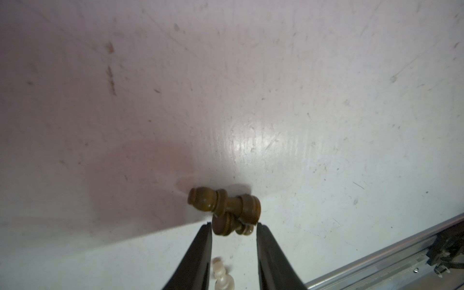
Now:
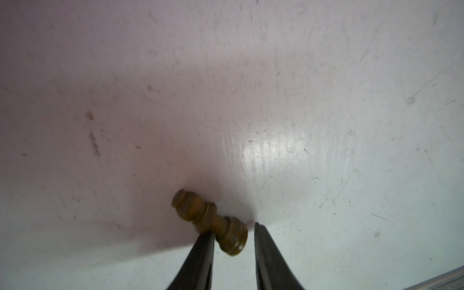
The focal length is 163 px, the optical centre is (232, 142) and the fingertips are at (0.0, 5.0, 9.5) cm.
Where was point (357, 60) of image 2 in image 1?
[358, 33]
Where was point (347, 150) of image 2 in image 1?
[341, 119]
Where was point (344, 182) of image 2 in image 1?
[336, 149]
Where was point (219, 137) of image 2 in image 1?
[236, 91]
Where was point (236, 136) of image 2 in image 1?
[251, 92]
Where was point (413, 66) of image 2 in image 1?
[399, 48]
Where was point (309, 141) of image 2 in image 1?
[312, 106]
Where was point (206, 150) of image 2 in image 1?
[222, 103]
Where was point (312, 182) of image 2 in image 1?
[310, 147]
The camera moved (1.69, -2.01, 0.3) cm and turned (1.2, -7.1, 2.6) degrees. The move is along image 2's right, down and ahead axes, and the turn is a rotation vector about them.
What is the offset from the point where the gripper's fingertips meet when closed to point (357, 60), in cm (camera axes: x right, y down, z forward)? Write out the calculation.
Match in image 1: (358, 33)
Lens distortion: small
With the camera's turn undone = (358, 33) rotated by (-1.2, 7.1, -2.6) degrees = (386, 20)
Parallax in y = 20 - 60 = -40 px
Pixels from centre = 20 - 142 = -122 px
Depth = (focal length × move down - pixels from centre × move ahead) / parallax = (163 × (-2.01) - (-122) × 0.3) / (-40) = (-327.63 - (-36.6)) / (-40) = -291.03 / (-40) = 7.3 cm
Right of the camera ≈ 5.6 cm
Down from the camera ≈ -3.5 cm
From the fingertips = (right, down, depth) - fingertips = (5.6, -3.5, 7.3) - (0.0, 5.0, 9.5) = (5.6, -8.5, -2.2) cm
Between the fingers? no
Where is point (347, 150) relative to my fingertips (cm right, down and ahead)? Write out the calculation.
Match in image 1: (341, 119)
Lens distortion: small
With the camera's turn undone = (341, 119) rotated by (-1.2, 7.1, -2.6) degrees = (371, 115)
Parallax in y = 115 - 150 = -35 px
Pixels from centre = 115 - 142 = -27 px
Depth = (focal length × move down - pixels from centre × move ahead) / parallax = (163 × (-2.01) - (-27) × 0.3) / (-35) = (-327.63 - (-8.1)) / (-35) = -319.53 / (-35) = 9.1 cm
Right of the camera = (x - centre x) × depth / focal length = (347 - 232) × 9.1 / 163 = 6.4 cm
Down from the camera = (y - centre y) × depth / focal length = (150 - 142) × 9.1 / 163 = 0.4 cm
From the fingertips = (right, down, depth) - fingertips = (6.4, 0.4, 9.1) - (0.0, 5.0, 9.5) = (6.4, -4.6, -0.4) cm
Between the fingers? no
